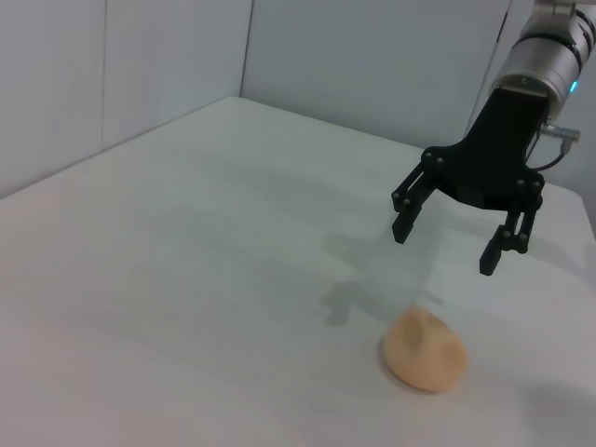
The photo places point (x=326, y=426) at a depth of 36.6 cm.
The z-distance from the camera to point (x=156, y=431) is 33.7 cm.
The camera's distance to point (x=476, y=157) comes out to 41.2 cm.
The camera's distance to point (x=134, y=102) comes out to 69.3 cm.
The estimated depth of point (x=205, y=274) from the camera is 48.7 cm.
As for point (x=374, y=422) and point (x=206, y=291), the farther away is point (x=206, y=291).
